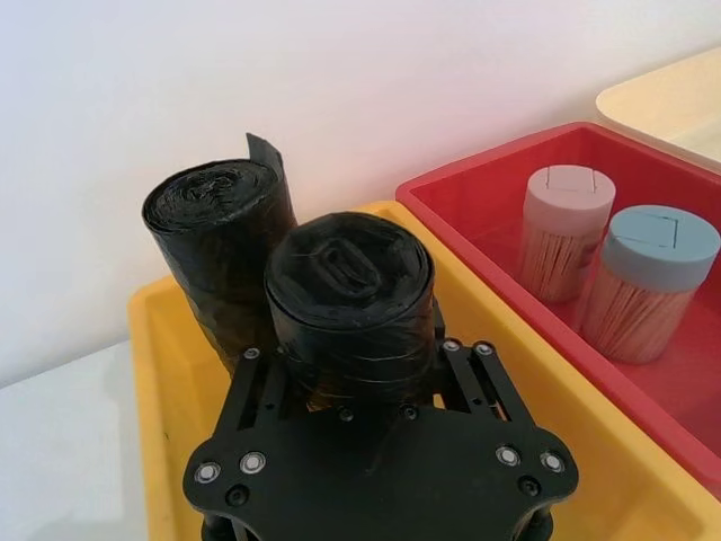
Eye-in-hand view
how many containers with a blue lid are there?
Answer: just one
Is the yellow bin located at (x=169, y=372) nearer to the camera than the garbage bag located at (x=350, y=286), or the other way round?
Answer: the garbage bag
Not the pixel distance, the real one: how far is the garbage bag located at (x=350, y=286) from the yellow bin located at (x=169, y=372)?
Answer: ~7.2 in
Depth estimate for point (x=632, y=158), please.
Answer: ~13.3 in
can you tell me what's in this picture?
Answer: a black gripper is around one of two black plastic rolls in a yellow bin, next to a red bin holding two lidded containers of thin wooden sticks.
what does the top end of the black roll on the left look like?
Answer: wrinkled spiral layers
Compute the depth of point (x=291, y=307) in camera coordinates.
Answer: ~4.7 in
